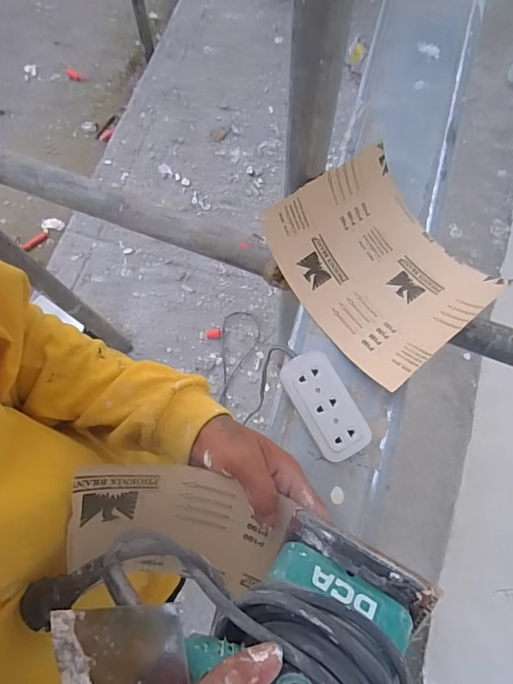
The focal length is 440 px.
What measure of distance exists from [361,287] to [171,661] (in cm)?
40.5

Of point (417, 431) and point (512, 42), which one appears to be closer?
point (417, 431)

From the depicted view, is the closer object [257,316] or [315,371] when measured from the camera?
[315,371]

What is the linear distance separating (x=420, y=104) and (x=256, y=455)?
20.40 inches

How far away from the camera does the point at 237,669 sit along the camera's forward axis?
0.22m

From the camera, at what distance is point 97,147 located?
5.125 feet

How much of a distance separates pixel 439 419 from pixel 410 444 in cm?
11.4

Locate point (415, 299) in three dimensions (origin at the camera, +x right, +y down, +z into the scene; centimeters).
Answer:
(18.5, -4.9, 50.2)

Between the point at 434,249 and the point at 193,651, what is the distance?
47.1 cm

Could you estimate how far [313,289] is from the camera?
511mm

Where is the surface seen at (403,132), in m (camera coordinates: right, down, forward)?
(0.189, -0.269, 0.558)

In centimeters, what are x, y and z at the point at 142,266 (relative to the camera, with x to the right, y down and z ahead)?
(-34.2, -22.8, 133.6)

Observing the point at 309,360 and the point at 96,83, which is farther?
the point at 96,83

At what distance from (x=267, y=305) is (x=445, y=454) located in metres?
0.68

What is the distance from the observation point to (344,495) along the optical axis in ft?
1.52

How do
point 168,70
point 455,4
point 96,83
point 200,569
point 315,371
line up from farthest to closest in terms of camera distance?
point 96,83 → point 168,70 → point 455,4 → point 315,371 → point 200,569

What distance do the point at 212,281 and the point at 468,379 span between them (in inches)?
32.30

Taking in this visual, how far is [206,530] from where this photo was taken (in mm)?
346

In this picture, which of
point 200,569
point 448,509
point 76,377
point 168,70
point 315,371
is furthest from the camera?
point 168,70

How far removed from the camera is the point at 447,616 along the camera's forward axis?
3.456 ft

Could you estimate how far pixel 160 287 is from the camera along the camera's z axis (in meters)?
1.32

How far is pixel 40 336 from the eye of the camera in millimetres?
368

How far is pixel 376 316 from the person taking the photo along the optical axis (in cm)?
50.2
